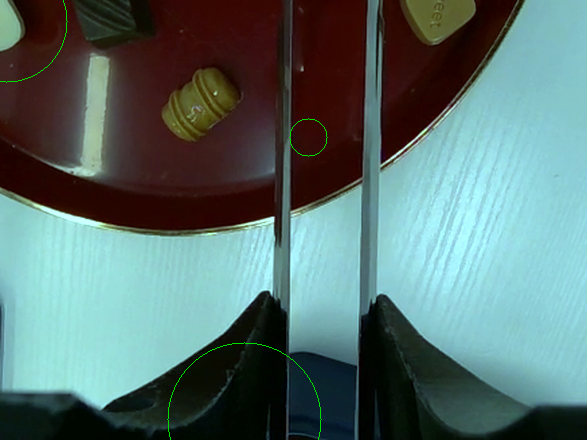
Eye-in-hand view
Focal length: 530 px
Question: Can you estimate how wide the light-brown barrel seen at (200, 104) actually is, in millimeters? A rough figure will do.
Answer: 20 mm

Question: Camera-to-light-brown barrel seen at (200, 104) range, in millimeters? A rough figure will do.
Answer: 215 mm

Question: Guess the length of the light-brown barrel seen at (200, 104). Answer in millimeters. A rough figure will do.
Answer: 33 mm

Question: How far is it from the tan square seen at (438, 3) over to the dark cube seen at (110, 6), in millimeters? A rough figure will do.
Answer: 128 mm

